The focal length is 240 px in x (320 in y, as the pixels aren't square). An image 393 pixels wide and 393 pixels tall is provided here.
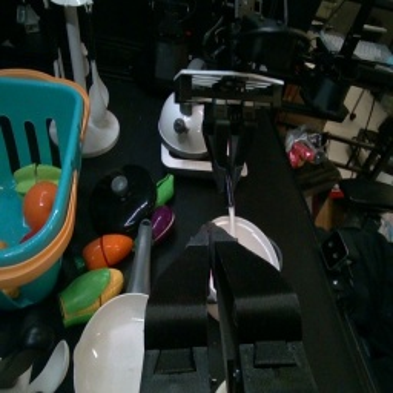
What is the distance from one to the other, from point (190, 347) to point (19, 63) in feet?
2.442

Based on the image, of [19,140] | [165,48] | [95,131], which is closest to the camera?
[19,140]

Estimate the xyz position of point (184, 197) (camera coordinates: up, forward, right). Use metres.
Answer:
(0.002, 0.458, -0.023)

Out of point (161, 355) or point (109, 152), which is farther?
point (109, 152)

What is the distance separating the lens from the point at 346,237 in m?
0.415

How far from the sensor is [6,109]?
0.346 m

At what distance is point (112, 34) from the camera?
30.15 inches

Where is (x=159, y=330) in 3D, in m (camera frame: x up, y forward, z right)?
(-0.029, 0.070, -0.011)

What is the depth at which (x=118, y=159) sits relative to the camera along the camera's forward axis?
483 mm

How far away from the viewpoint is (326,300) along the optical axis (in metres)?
0.391

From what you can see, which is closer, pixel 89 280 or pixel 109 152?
pixel 89 280

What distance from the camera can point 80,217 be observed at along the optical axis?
39.3 cm

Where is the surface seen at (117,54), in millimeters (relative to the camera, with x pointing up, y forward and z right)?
(328, 724, -242)

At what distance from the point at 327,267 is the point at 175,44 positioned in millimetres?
558

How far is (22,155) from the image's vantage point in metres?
0.381

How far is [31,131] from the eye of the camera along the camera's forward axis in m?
0.370

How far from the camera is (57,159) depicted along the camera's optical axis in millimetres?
398

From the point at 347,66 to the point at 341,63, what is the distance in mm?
20

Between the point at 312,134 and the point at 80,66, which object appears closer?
the point at 80,66

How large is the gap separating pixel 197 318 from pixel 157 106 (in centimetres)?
58.3

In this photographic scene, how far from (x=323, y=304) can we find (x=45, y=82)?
1.628 feet

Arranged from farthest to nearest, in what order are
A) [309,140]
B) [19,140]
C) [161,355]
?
[309,140], [19,140], [161,355]

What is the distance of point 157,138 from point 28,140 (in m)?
0.243
